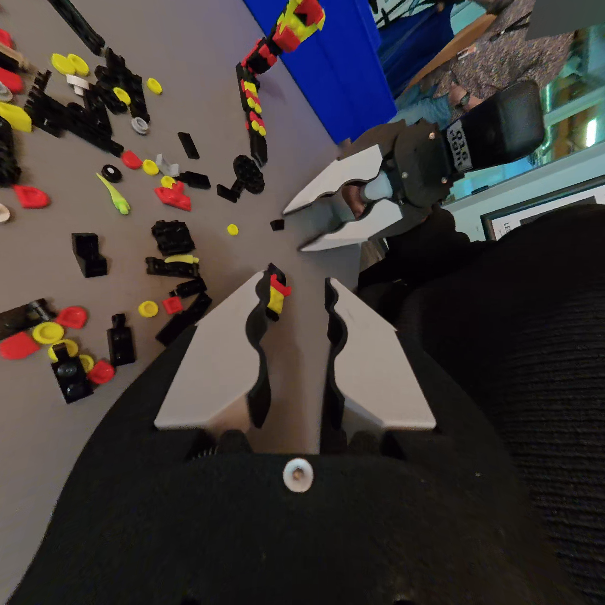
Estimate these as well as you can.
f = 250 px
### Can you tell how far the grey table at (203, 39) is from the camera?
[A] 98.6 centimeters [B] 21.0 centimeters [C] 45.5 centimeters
B

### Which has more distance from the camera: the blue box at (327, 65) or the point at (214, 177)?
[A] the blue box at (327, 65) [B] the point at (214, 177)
A

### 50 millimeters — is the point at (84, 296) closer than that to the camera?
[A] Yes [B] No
B

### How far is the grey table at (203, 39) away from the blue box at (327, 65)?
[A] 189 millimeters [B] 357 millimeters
A

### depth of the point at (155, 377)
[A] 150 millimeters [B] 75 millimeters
B

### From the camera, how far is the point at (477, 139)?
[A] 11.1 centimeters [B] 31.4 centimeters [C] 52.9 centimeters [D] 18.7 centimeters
D

